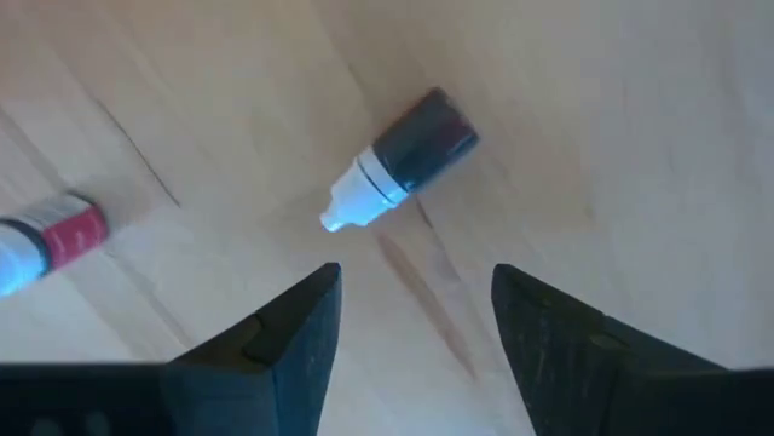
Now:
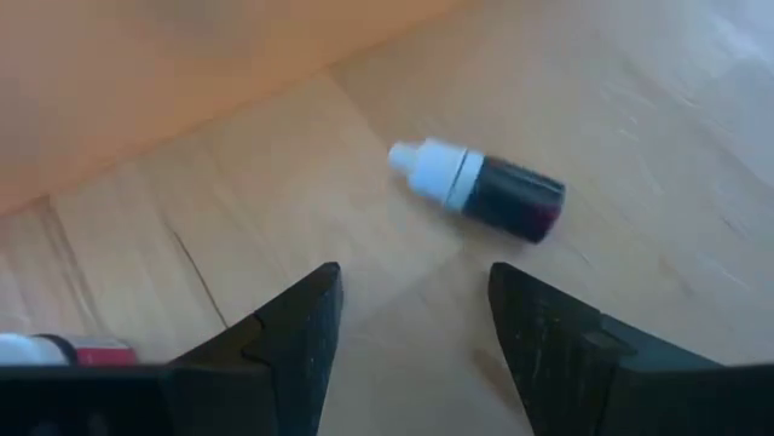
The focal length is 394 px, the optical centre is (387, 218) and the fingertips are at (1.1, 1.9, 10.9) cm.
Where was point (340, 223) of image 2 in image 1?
[269, 118]
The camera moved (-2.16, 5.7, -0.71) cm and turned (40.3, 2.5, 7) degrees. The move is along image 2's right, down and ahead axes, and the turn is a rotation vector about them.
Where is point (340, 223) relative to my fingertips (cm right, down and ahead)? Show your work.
In image 1: (269, 118)
Lens distortion: small
Without the rotation = (269, 118) rotated by (-40.3, -2.5, -7) degrees = (244, 430)
Disparity in y = 430 - 223 = 207 px
Pixels from centre = 430 - 218 = 212 px
Depth = (focal length * move down - pixels from centre * move ahead) / disparity = (394 * 5.7 - 212 * (-0.71)) / 207 = (2245.8 - (-150.52)) / 207 = 2396.32 / 207 = 11.6 cm
Right of the camera = (x - centre x) * depth / focal length = (340 - 387) * 11.6 / 394 = -1.4 cm
Down from the camera = (y - centre y) * depth / focal length = (223 - 218) * 11.6 / 394 = 0.1 cm
From the fingertips = (right, down, depth) - fingertips = (-1.4, 0.1, 11.6) - (1.1, 1.9, 10.9) = (-2.5, -1.8, 0.7) cm
Would closing now pinch that exact spot? maybe
